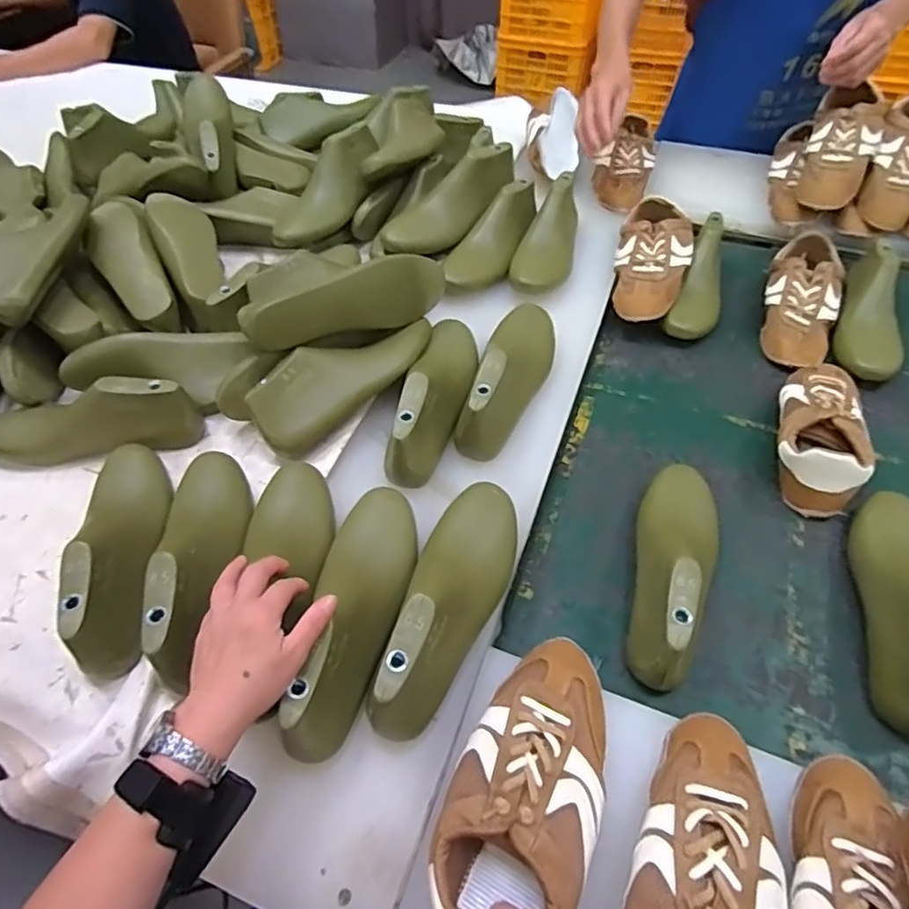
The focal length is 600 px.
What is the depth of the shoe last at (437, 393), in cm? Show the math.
Edges: (462, 322), (396, 485)
True size parallel to the image plane ≈ 20.3 cm
Apparent size = √((462 - 396)² + (485 - 322)²) = 176 px
Depth = focal length × true size / apparent size = 600 × 20.3 / 176 = 69.2 cm
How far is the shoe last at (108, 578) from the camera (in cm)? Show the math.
Edges: (137, 444), (91, 680)
True size parallel to the image plane ≈ 23.4 cm
Apparent size = √((137 - 91)² + (680 - 444)²) = 240 px
Depth = focal length × true size / apparent size = 600 × 23.4 / 240 = 58.5 cm
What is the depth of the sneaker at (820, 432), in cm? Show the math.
Edges: (820, 364), (830, 517)
True size parallel to the image plane ≈ 18.2 cm
Apparent size = √((830 - 820)² + (517 - 364)²) = 153 px
Depth = focal length × true size / apparent size = 600 × 18.2 / 153 = 71.4 cm
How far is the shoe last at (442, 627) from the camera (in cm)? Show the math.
Edges: (504, 490), (382, 736)
True size parallel to the image plane ≈ 24.1 cm
Apparent size = √((504 - 382)² + (736 - 490)²) = 275 px
Depth = focal length × true size / apparent size = 600 × 24.1 / 275 = 52.6 cm
